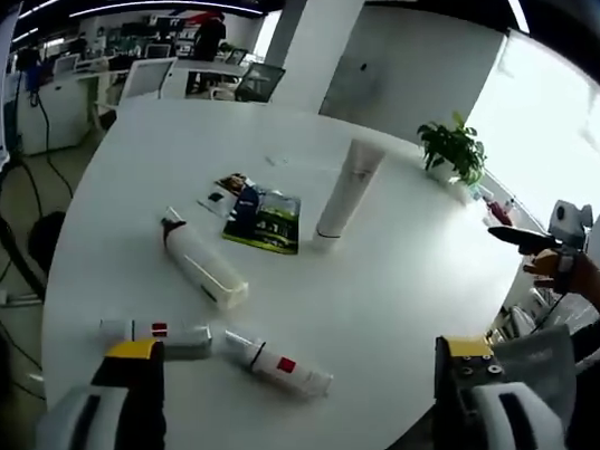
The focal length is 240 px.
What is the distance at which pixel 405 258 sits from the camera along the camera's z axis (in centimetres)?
43.6

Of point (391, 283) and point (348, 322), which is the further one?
point (391, 283)

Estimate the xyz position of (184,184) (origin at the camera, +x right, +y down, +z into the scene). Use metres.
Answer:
(-0.215, -0.077, 0.400)

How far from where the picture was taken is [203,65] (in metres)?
2.11

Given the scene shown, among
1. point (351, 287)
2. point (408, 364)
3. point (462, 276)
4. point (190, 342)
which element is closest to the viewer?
point (190, 342)

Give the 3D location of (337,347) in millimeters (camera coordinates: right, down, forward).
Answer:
(46, 149, 256)

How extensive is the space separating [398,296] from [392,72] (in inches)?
126.00

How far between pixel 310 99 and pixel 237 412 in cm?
318.2

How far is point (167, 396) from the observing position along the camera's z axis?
0.15 meters

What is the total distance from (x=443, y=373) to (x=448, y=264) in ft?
1.68

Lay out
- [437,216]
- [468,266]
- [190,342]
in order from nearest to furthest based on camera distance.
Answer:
[190,342] → [468,266] → [437,216]

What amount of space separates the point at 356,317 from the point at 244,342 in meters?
0.16

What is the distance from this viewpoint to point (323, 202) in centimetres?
48.9

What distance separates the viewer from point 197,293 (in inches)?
10.05

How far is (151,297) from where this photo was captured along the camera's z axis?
227mm

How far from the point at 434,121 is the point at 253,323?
2.84 metres

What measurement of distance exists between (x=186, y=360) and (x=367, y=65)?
372.4 centimetres

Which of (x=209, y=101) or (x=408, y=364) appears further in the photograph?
(x=209, y=101)

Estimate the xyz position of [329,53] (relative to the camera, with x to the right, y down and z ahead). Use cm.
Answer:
(35.4, -215.0, 234.9)

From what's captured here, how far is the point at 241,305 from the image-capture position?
264 mm

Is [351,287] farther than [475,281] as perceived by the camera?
No

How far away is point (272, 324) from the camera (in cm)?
25.6

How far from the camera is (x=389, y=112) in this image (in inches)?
104.52
